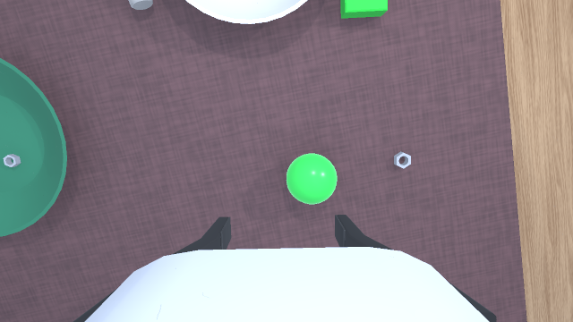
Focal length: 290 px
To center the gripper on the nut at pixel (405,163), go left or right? Right!
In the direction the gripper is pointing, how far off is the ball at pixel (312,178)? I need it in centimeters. 8.3 centimeters or so.
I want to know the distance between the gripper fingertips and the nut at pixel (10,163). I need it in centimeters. Looks like 26.3 centimeters.
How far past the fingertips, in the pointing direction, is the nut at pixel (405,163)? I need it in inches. It's 4.8 inches.
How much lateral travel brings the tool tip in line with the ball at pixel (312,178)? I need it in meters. Estimate: 0.023 meters to the right.
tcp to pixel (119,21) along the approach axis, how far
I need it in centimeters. Pixel (119,21): 12.0 centimeters.
